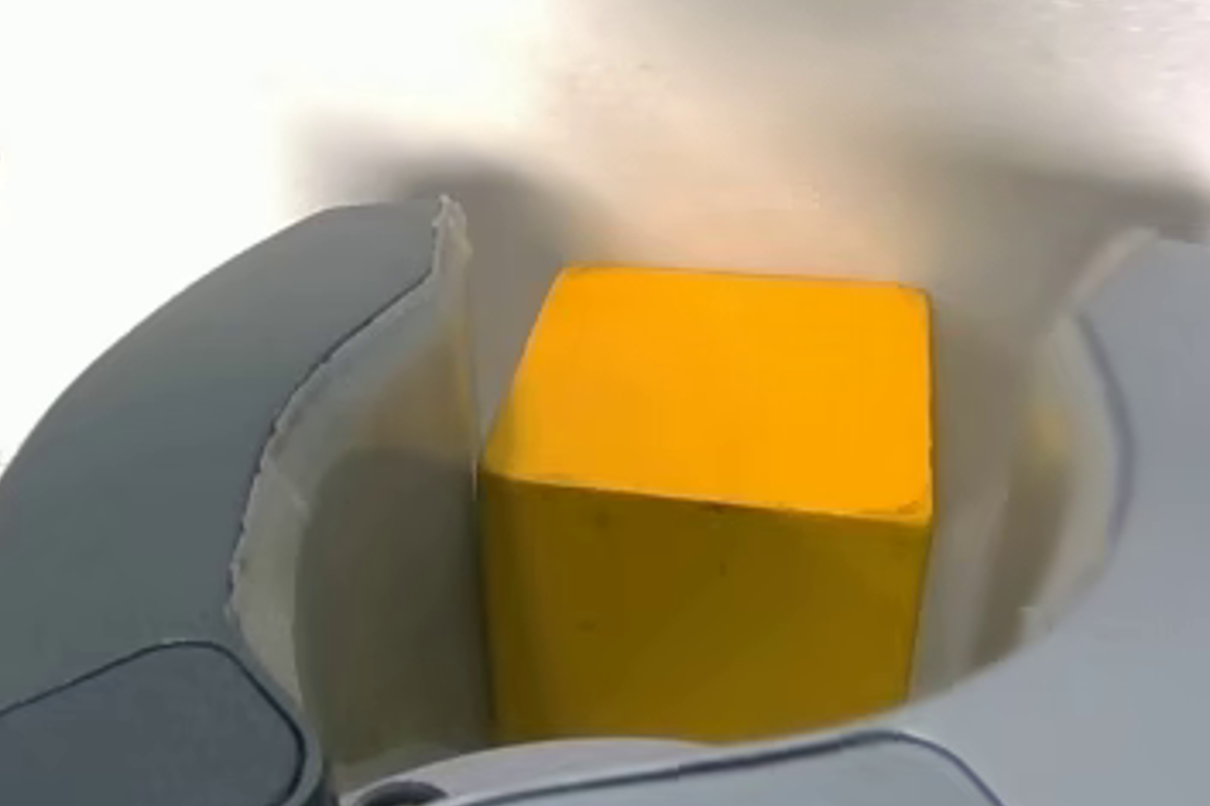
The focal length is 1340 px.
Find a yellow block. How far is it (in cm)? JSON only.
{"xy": [707, 464], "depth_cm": 12.0}
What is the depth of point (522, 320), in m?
0.16
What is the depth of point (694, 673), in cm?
12.3
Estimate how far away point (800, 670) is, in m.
0.12
